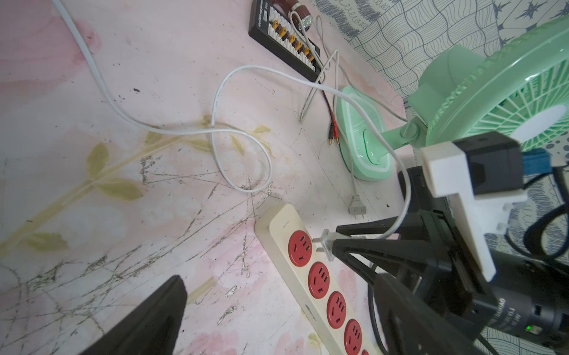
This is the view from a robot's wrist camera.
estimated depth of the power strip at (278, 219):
0.218 meters
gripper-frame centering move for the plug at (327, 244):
0.048 meters to the right and 0.068 meters down
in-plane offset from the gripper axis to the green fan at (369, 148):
0.187 meters to the right and 0.057 meters down
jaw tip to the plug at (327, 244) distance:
0.123 meters
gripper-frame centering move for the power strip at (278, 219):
0.003 meters to the left and 0.054 meters down
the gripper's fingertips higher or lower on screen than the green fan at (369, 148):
lower
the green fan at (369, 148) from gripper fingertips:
0.386 meters
